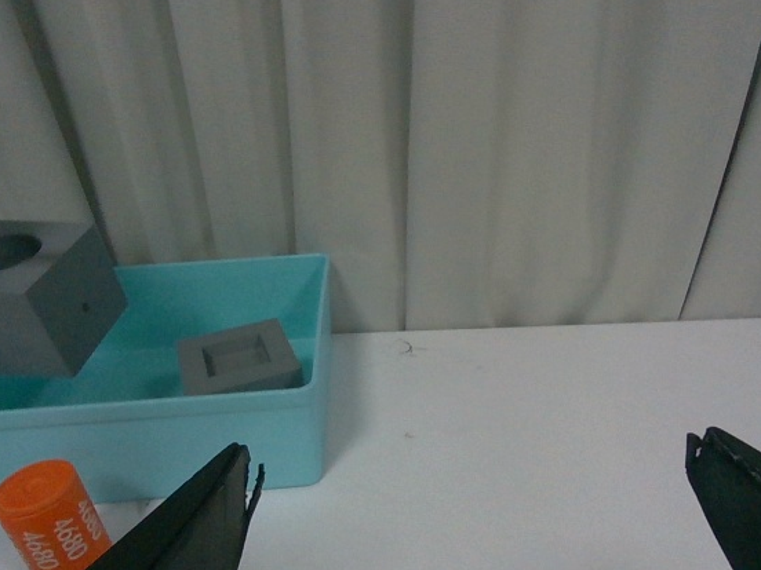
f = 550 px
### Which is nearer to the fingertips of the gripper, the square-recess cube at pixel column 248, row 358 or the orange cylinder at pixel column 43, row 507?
the orange cylinder

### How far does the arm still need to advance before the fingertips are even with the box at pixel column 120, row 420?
0.217 m

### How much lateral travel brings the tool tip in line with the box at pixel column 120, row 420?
left: 0.205 m

